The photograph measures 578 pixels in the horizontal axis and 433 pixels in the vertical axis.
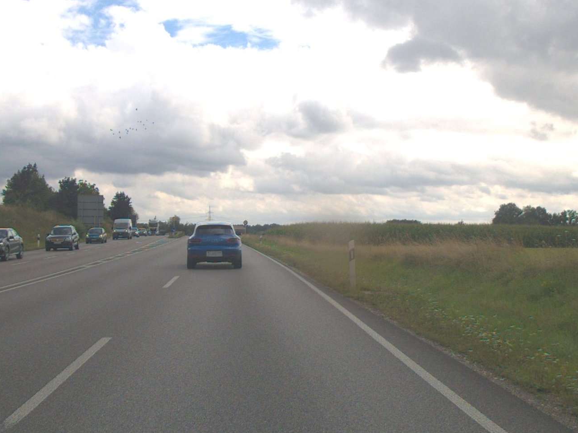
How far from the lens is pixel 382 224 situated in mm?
79591

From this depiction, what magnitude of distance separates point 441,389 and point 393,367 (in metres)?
1.02

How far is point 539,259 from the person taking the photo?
14.4 m

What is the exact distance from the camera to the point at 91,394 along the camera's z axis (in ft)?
20.6

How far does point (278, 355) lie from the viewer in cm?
820

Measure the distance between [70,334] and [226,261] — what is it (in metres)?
14.9

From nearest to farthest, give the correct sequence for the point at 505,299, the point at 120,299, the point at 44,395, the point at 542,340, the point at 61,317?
the point at 44,395 < the point at 542,340 < the point at 61,317 < the point at 505,299 < the point at 120,299

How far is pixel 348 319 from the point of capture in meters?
11.2

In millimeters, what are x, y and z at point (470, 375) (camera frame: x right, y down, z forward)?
(1769, 1482, 7175)

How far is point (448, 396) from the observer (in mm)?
6464

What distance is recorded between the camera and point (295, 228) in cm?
7630

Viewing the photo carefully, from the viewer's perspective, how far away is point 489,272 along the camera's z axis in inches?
645

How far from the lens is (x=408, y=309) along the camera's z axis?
42.3 ft

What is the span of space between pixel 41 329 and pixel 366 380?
17.8ft

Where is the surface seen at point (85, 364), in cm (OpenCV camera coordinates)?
(-218, 151, 768)

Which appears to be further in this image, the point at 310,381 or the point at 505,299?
the point at 505,299

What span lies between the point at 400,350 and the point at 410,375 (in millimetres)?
1425

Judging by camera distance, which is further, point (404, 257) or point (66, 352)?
point (404, 257)

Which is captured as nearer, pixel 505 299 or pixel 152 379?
pixel 152 379

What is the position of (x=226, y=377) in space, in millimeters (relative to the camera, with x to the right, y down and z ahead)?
(-613, 1501, 7087)

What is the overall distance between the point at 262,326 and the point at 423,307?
4299 mm

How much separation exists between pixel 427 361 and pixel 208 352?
2.47 meters

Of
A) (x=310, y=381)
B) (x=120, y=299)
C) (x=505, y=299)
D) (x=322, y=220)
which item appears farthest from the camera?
(x=322, y=220)
